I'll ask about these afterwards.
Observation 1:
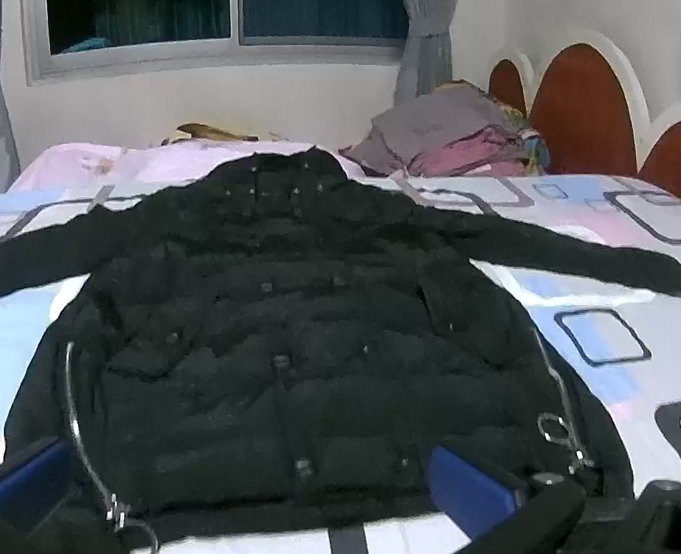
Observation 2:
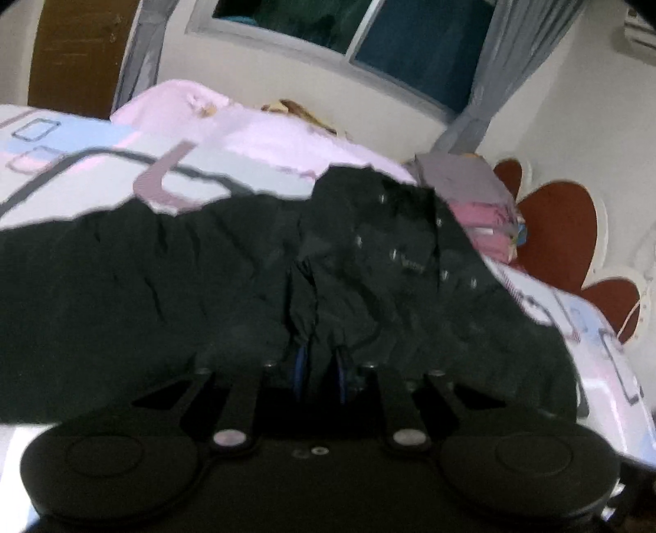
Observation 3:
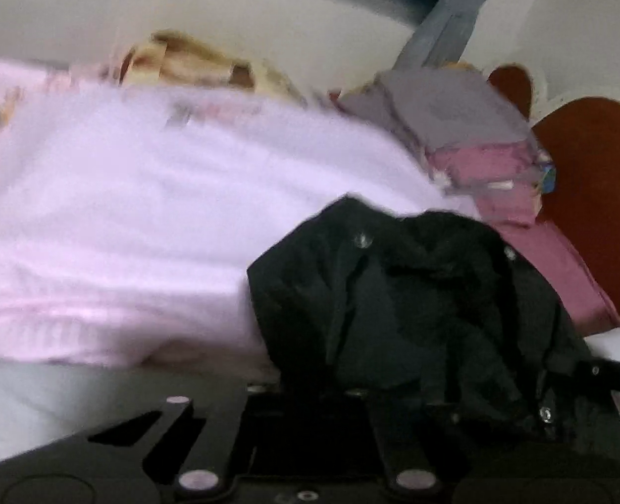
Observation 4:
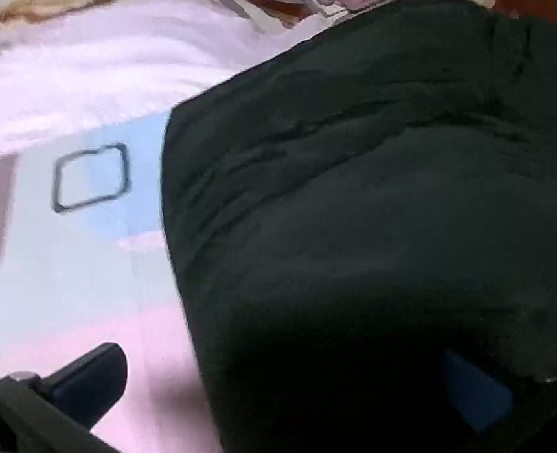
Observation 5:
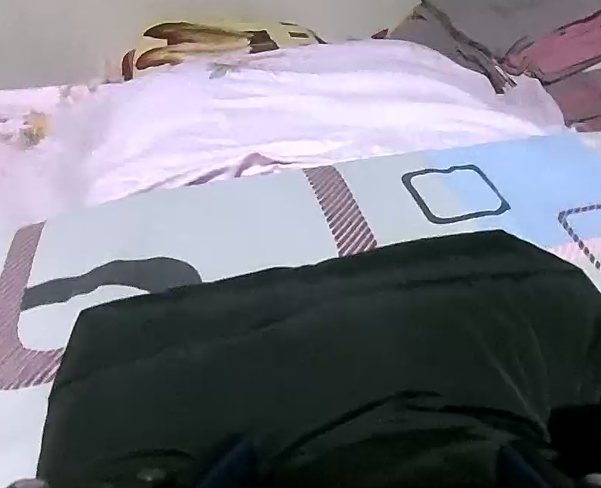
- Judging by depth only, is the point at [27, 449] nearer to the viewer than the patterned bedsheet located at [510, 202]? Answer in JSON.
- {"answer": true}
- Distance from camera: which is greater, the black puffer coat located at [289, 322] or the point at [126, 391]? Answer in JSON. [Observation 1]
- {"answer": "black puffer coat located at [289, 322]"}
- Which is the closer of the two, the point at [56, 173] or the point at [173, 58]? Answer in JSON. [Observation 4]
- {"answer": "point at [56, 173]"}
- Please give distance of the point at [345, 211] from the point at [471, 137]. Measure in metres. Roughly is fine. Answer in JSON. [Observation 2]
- {"answer_m": 1.70}
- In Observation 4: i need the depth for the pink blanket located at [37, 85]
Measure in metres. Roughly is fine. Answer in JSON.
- {"answer_m": 0.55}
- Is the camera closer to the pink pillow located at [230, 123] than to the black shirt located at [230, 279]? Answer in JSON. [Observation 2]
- {"answer": false}
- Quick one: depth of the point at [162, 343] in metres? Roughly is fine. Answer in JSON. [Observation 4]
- {"answer_m": 0.28}
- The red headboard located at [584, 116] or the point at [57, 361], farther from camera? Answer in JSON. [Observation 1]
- {"answer": "red headboard located at [584, 116]"}
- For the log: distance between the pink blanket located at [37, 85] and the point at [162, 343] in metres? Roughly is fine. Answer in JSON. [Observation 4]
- {"answer_m": 0.44}
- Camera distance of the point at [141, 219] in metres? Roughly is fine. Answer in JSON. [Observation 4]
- {"answer_m": 0.35}
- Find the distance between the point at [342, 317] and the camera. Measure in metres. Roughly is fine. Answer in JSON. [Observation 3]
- {"answer_m": 0.17}
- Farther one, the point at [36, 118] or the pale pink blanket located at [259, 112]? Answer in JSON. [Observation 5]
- {"answer": "point at [36, 118]"}
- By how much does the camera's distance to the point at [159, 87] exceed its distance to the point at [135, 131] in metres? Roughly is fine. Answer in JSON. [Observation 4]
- {"answer_m": 0.13}
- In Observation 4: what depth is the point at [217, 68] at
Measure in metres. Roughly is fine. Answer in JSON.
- {"answer_m": 0.57}
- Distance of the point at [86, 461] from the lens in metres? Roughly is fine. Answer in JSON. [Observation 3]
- {"answer_m": 0.05}
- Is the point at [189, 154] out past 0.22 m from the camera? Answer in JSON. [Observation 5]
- {"answer": true}
